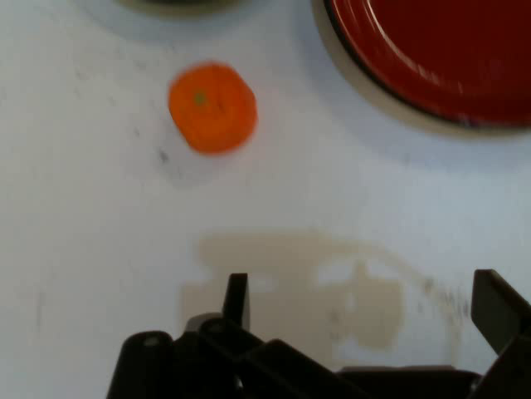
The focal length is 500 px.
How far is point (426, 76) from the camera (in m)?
0.36
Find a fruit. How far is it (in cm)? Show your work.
Location: (212, 109)
Opposite edges: (177, 126), (250, 89)
Span in pixels = sqrt((250 - 177)^2 + (126 - 89)^2) = 82 px
Actual span ≈ 5.7 cm
Distance = focal length * actual span / span in pixels = 500 * 5.7 / 82 = 34.8 cm
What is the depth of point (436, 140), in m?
0.36
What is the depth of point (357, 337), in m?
0.36
